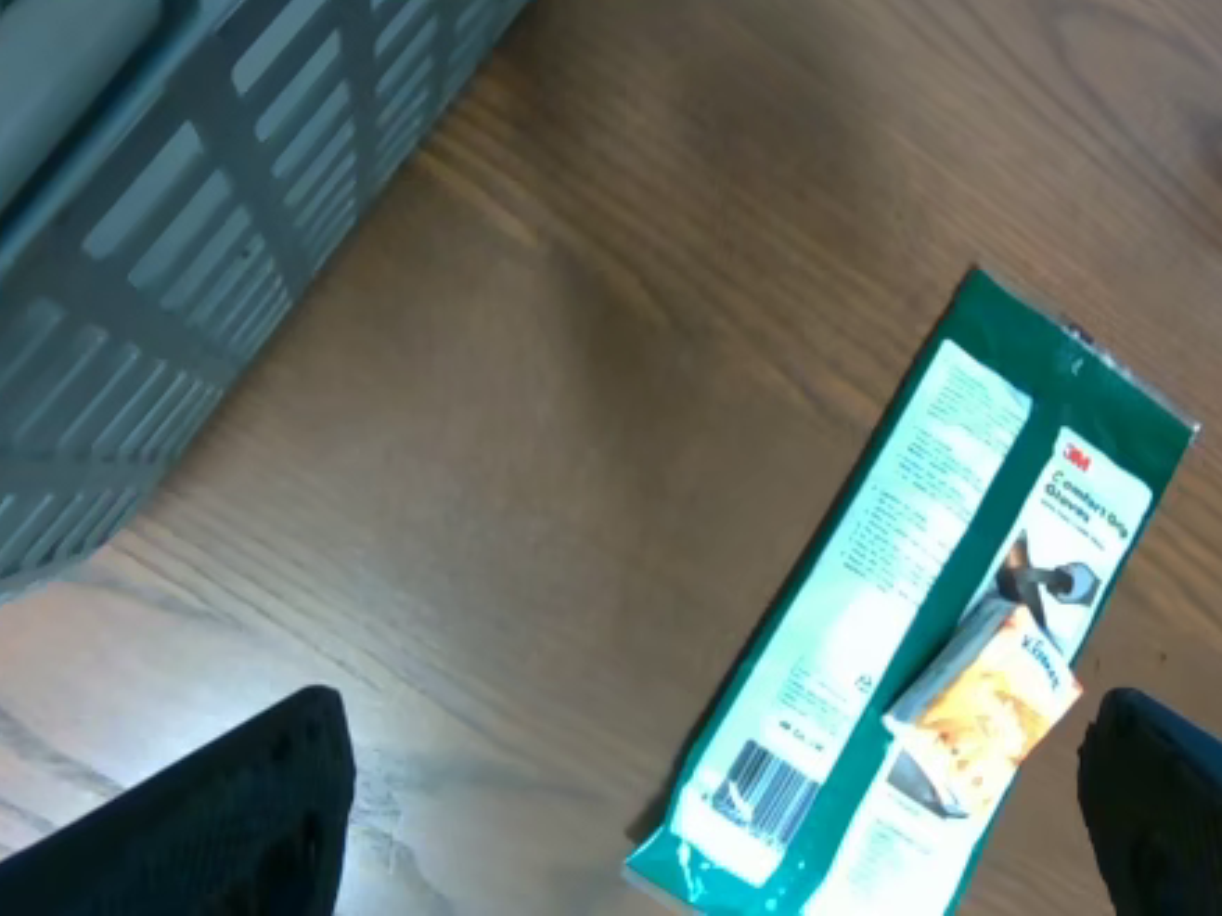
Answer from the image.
Q: How wide must the gripper open to fit around the barcode at column 761, row 800?
A: about 1.4 inches
Q: Estimate, in the real 3D scene, the distance from the barcode at column 761, row 800 to the package at column 989, row 513.
A: about 6.2 inches
Q: From this vantage point, how far off is the barcode at column 761, row 800?
A: about 14.1 inches
